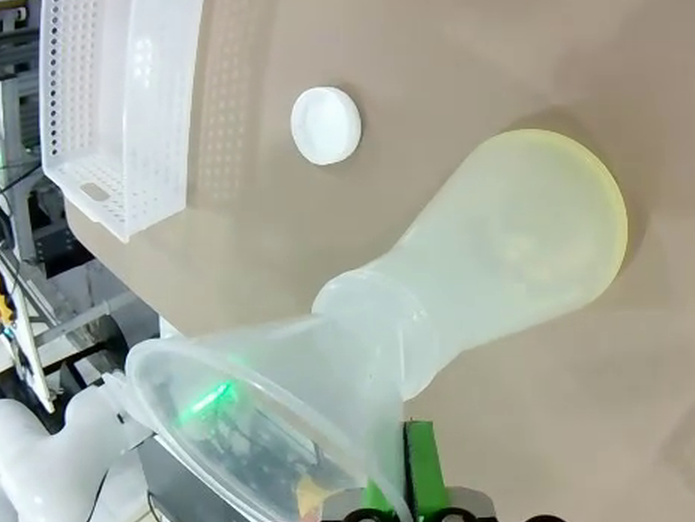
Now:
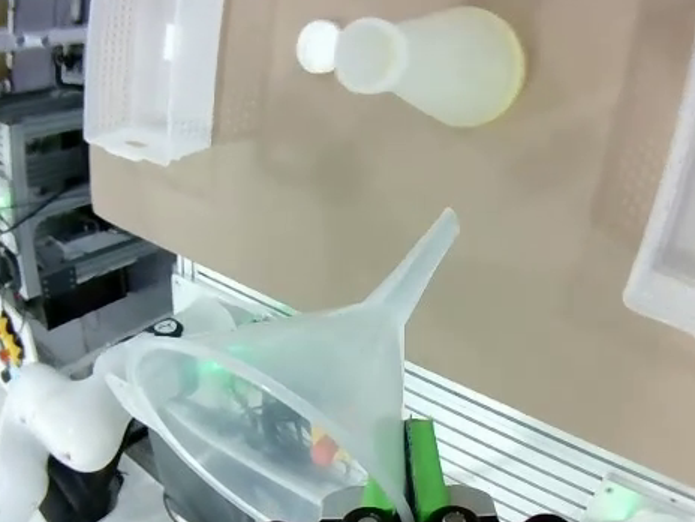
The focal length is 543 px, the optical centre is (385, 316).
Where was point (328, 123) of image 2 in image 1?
[330, 227]
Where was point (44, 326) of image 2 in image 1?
[42, 276]
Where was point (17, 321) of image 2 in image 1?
[9, 282]
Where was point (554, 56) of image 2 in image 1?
[673, 234]
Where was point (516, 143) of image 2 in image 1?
[585, 335]
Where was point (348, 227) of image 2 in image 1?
hidden
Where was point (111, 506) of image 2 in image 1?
hidden
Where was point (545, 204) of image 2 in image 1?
[606, 419]
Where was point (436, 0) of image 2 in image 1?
[504, 93]
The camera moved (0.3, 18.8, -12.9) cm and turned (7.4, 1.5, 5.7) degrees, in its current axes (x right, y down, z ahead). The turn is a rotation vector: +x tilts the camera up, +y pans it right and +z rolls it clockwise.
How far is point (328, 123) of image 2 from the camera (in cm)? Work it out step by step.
In image 1: (330, 227)
Lens distortion: too large to triangulate
Estimated depth ≈ 53.1 cm
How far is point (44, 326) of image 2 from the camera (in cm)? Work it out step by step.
In image 1: (42, 276)
Lens distortion: too large to triangulate
Estimated depth ≈ 213.2 cm
